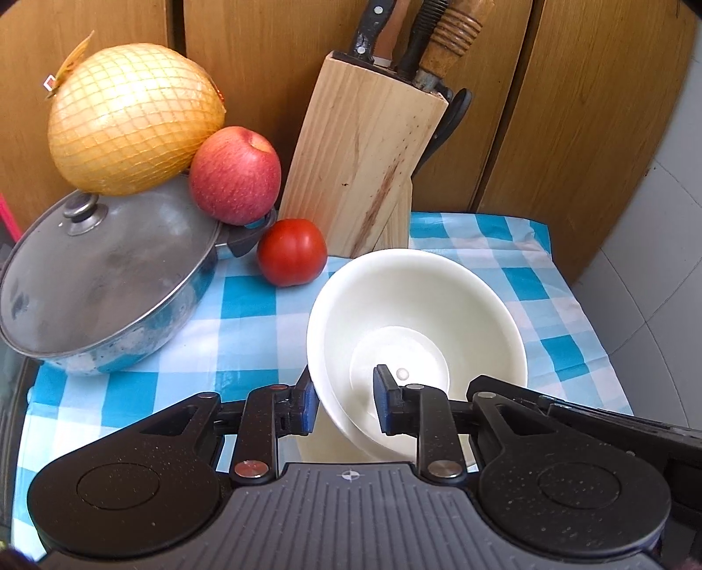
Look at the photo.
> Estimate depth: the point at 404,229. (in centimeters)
It's 33.8 cm away.
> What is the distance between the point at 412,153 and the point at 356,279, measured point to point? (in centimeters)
I get 17.6 cm.
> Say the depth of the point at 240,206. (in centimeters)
Maybe 24.3 cm.
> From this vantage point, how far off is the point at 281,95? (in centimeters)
I'd estimate 29.3 cm.
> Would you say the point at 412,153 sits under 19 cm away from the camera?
No.
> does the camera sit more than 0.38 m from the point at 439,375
No.
